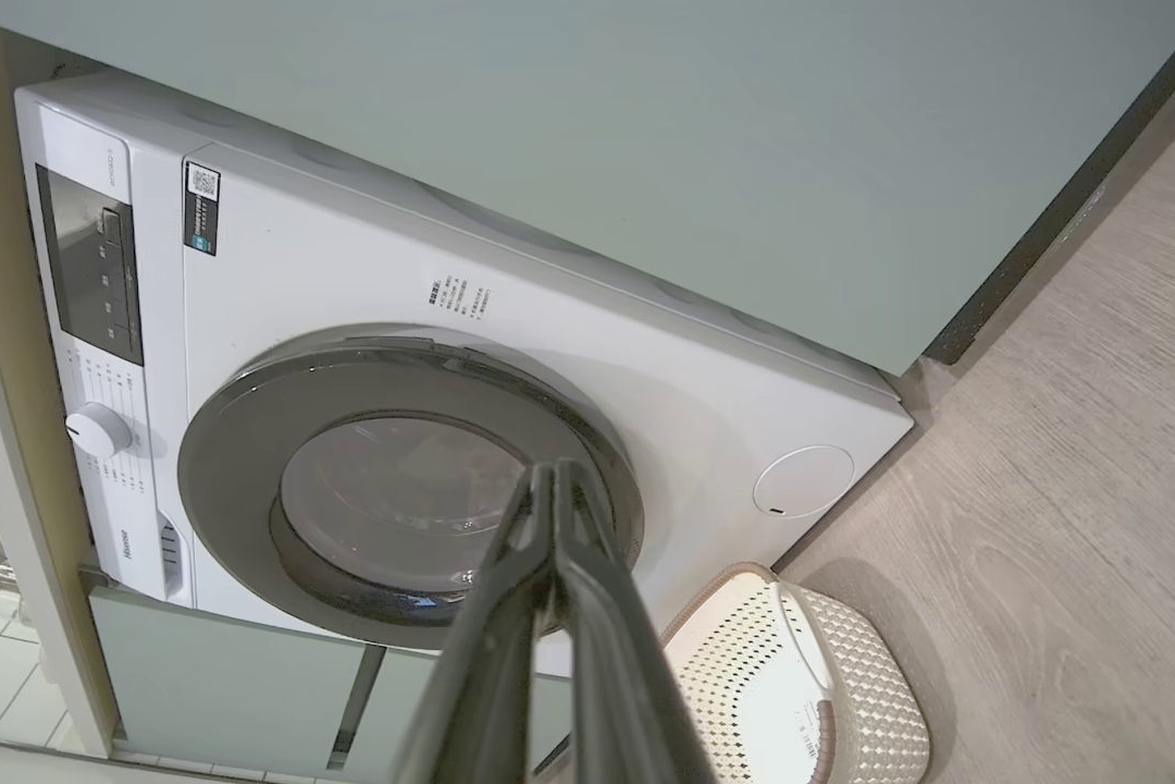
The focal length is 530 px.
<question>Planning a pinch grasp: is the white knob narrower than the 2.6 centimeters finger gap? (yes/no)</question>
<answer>No</answer>
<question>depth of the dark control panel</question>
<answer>About 44.1 centimeters</answer>
